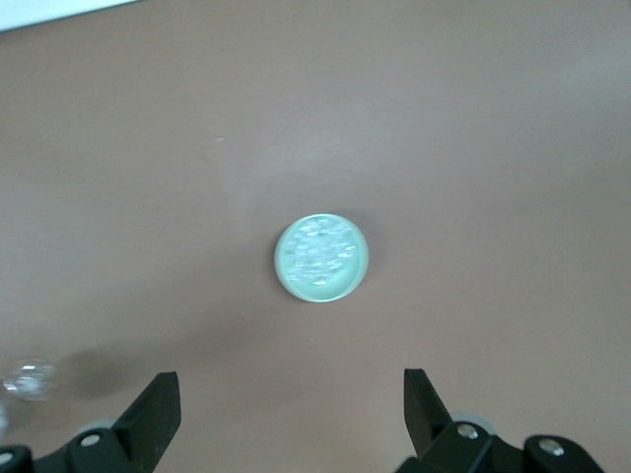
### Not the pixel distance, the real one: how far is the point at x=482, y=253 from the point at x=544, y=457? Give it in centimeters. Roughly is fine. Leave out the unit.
62

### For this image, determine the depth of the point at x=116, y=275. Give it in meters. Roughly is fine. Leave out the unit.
0.59

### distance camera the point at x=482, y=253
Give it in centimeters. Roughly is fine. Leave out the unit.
66

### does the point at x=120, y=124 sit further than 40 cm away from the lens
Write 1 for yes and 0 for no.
1

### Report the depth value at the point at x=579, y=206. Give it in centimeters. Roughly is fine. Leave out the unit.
68

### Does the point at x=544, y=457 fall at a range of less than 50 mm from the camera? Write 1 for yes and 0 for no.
0

